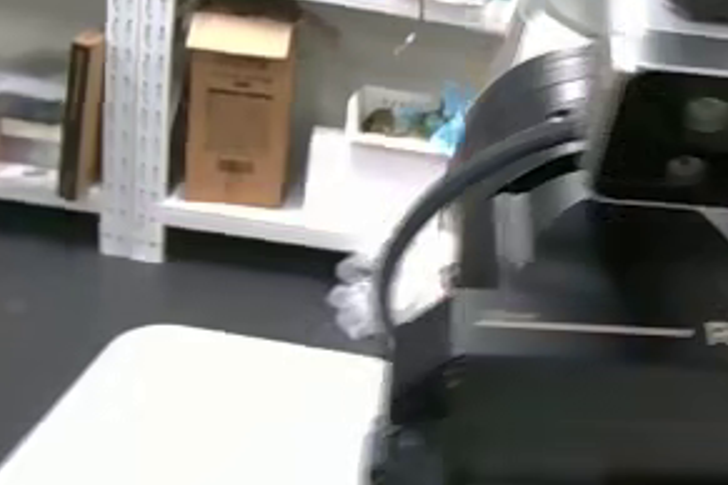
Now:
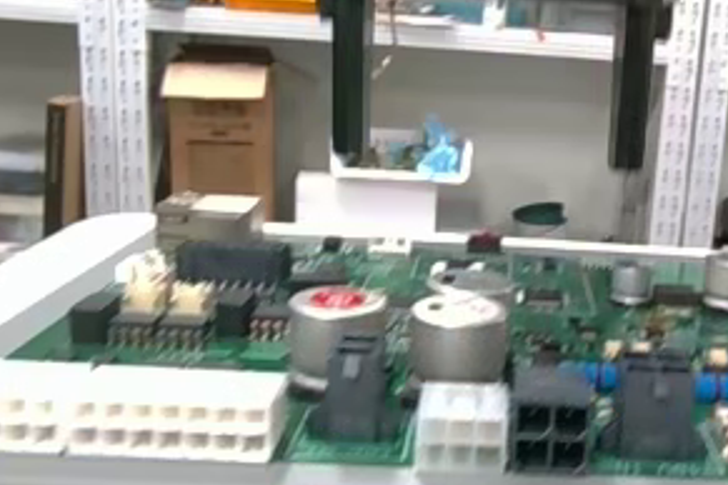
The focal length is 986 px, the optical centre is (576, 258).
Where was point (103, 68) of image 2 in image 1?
[129, 10]
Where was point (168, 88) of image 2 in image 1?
[193, 39]
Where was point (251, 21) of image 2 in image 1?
out of view
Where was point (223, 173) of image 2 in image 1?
[240, 123]
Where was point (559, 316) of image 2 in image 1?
out of view
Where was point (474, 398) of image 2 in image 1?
out of view
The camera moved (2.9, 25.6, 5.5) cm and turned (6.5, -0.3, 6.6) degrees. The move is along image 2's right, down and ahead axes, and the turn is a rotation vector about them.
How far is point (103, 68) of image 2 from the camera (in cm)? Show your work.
Same point in image 1: (129, 10)
Lens distortion: small
With the camera's turn undone = (129, 10) rotated by (-6.5, 0.3, -6.6) degrees = (125, 177)
Shift in y = 177 - 68 = 109 px
Pixels from centre = 177 - 258 = -81 px
Depth = (focal length * move down - pixels from centre * move ahead) / shift = (986 * 25.6 - (-81) * 5.5) / 109 = (25241.6 - (-445.5)) / 109 = 25687.1 / 109 = 235.7 cm
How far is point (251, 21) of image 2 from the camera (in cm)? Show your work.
Same point in image 1: out of view, so can't triangulate
Depth by eye ~ 239.7 cm
